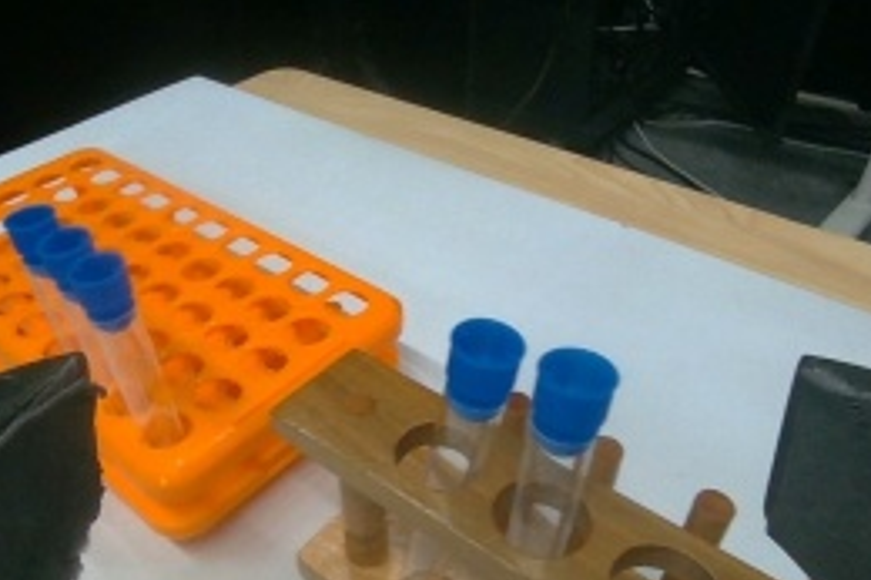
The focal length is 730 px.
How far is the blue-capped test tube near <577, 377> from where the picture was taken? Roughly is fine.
I'd estimate 15 centimetres.

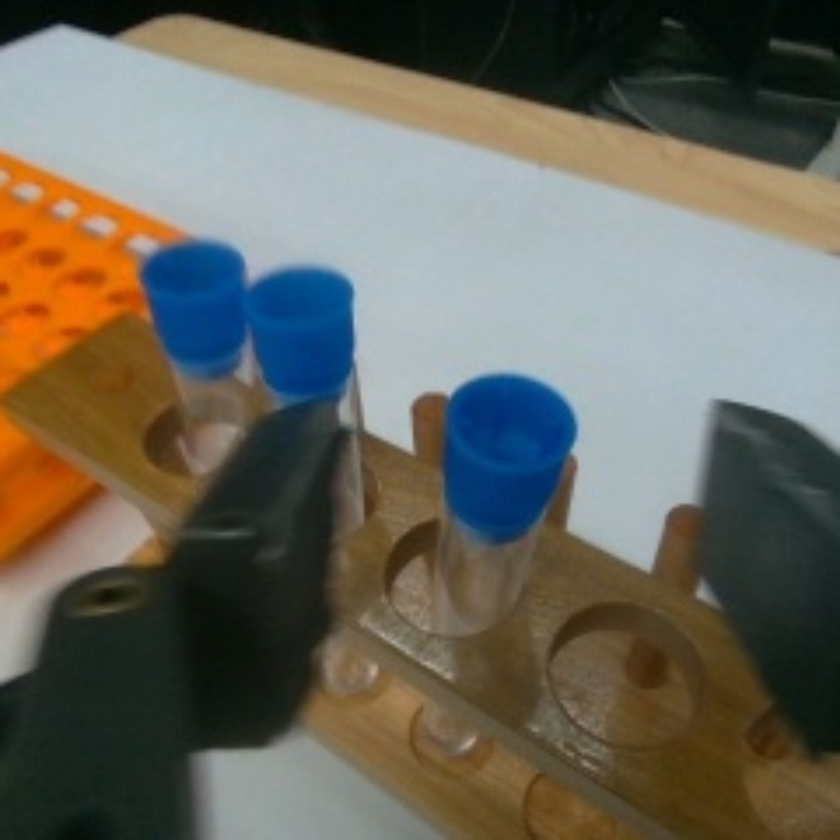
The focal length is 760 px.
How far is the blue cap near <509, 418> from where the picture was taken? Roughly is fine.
I'd estimate 10 centimetres.

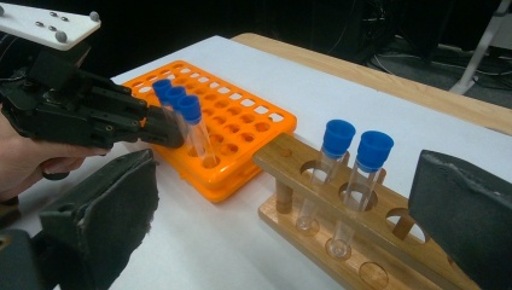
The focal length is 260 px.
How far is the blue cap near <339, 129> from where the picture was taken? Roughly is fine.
I'd estimate 15 centimetres.

